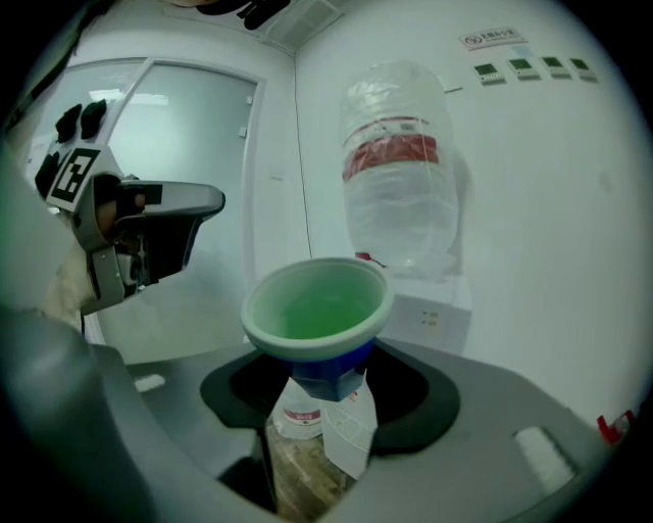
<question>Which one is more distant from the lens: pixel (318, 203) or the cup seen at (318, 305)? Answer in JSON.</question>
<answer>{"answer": "pixel (318, 203)"}</answer>
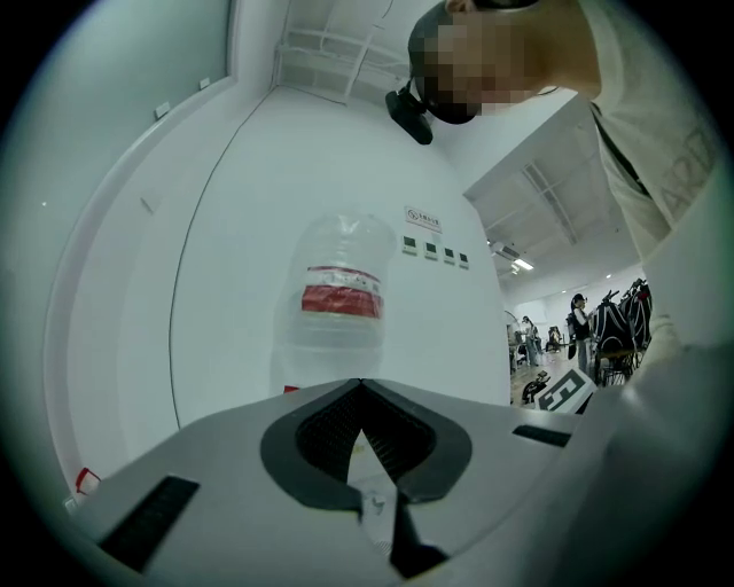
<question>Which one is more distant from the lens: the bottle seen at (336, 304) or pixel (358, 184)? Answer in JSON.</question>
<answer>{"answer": "pixel (358, 184)"}</answer>
